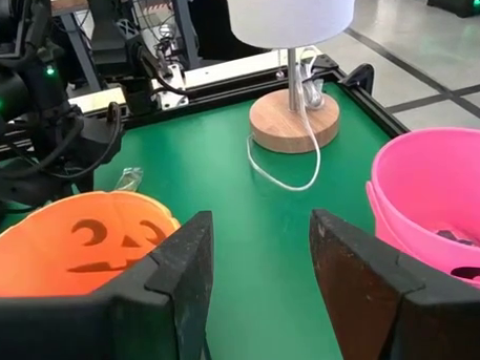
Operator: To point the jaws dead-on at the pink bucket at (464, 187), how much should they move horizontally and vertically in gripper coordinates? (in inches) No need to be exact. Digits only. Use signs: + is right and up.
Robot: 9, -3
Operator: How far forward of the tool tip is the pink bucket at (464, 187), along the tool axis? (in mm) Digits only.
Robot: 218
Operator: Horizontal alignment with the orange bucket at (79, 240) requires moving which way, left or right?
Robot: left
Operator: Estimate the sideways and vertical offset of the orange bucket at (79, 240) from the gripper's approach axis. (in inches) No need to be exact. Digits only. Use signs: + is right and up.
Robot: -6, -5
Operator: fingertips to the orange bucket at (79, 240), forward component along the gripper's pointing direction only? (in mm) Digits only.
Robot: 185
